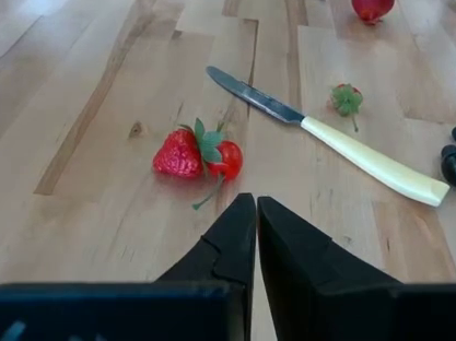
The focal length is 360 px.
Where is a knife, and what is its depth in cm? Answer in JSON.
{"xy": [416, 186], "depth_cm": 23.3}
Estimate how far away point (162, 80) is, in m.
0.312
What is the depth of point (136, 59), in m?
0.331
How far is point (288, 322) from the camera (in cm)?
7.4
